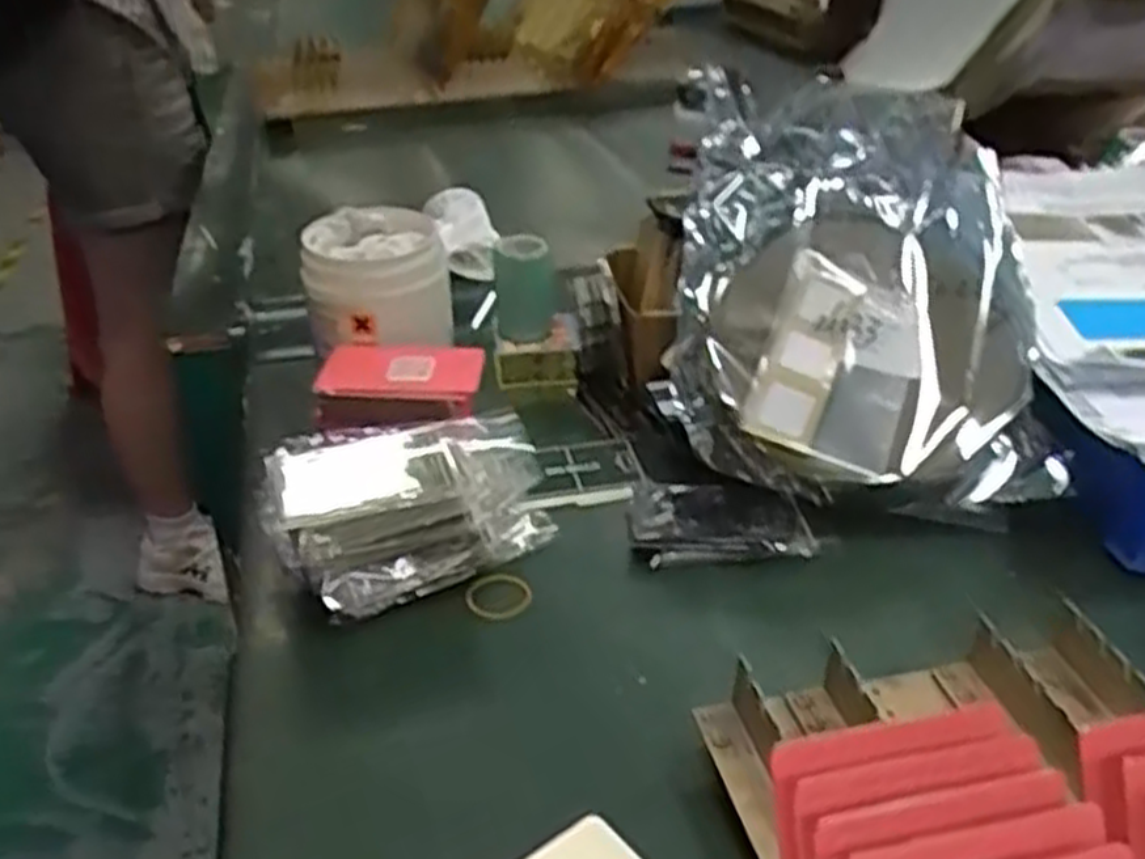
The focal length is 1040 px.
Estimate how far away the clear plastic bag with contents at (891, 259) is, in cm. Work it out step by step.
Edge pixels: (822, 76), (822, 504)
True size ≈ 25.2 cm
Apparent size = 504 − 76 = 428 px
Depth = focal length × true size ÷ apparent size = 1040 × 25.2 ÷ 428 = 61.2 cm
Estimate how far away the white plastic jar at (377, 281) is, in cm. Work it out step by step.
Edge pixels: (300, 279), (450, 279)
True size ≈ 10.2 cm
Apparent size = 450 − 300 = 150 px
Depth = focal length × true size ÷ apparent size = 1040 × 10.2 ÷ 150 = 70.7 cm
